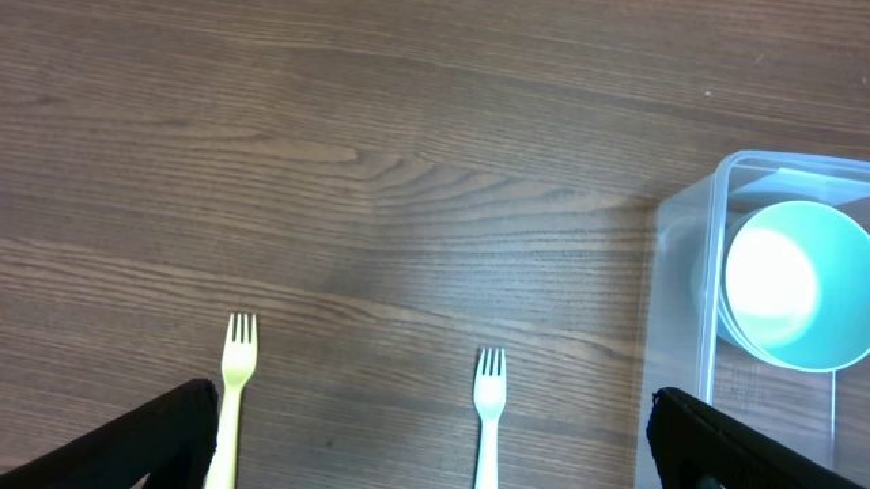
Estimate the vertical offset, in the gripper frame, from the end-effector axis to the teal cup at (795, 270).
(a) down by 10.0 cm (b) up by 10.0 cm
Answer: a
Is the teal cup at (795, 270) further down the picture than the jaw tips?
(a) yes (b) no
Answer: b
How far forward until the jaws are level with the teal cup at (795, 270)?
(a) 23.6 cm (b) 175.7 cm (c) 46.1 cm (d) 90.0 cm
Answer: a
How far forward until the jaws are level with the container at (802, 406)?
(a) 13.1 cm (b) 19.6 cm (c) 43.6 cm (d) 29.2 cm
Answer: b
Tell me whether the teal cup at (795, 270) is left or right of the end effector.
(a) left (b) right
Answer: b
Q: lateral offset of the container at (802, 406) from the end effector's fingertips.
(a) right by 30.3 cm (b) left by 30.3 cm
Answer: a
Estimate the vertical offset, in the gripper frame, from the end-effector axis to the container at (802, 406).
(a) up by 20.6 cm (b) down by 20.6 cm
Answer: b
